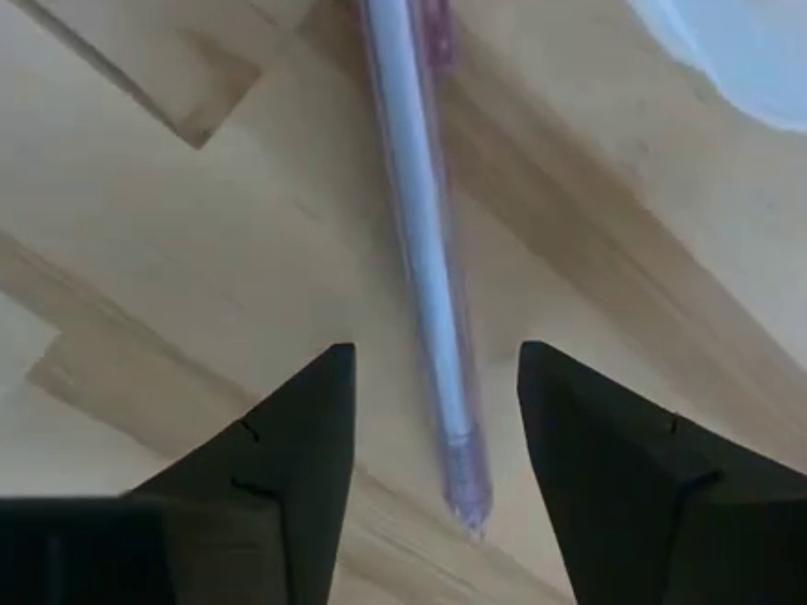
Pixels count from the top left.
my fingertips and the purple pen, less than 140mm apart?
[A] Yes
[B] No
A
